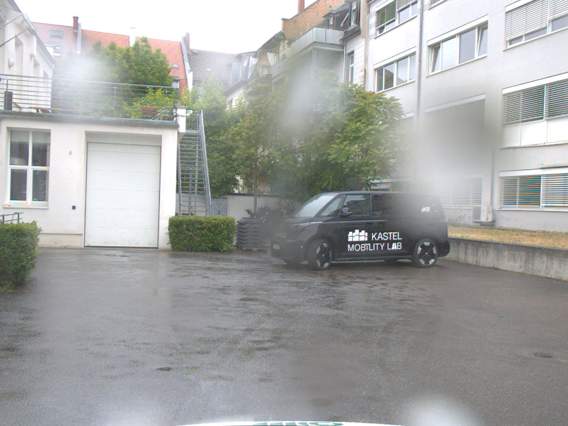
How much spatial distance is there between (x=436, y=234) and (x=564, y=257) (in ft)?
10.6

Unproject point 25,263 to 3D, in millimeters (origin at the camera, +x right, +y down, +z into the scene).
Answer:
(-4174, 779, 9149)

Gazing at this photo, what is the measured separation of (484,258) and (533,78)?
30.0 feet

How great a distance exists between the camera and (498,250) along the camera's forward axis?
14.9 m

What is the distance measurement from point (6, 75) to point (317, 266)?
13319mm

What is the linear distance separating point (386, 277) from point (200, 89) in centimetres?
2168

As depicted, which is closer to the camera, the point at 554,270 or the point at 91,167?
the point at 554,270

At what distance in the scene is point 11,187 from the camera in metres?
18.2

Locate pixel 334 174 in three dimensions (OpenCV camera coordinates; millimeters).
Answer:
(2358, -1699, 26599)

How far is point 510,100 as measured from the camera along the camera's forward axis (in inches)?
900

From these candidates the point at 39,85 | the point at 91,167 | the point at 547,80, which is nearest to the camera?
the point at 91,167

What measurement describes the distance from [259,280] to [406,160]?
51.0 feet

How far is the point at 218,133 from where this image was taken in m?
30.8

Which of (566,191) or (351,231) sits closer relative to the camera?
(351,231)

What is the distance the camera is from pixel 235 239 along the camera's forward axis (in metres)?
20.4

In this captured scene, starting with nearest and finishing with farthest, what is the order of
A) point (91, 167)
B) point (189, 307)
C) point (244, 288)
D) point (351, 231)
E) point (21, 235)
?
point (189, 307) → point (21, 235) → point (244, 288) → point (351, 231) → point (91, 167)

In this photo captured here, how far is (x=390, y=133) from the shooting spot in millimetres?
24669

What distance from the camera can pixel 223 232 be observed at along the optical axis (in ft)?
57.2

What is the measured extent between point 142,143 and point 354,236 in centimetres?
888

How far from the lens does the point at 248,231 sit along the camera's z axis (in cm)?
1798

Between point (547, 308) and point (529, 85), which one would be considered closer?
point (547, 308)

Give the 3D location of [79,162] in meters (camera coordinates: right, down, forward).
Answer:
(-6.59, -1.54, 18.29)

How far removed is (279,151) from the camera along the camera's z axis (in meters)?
25.1
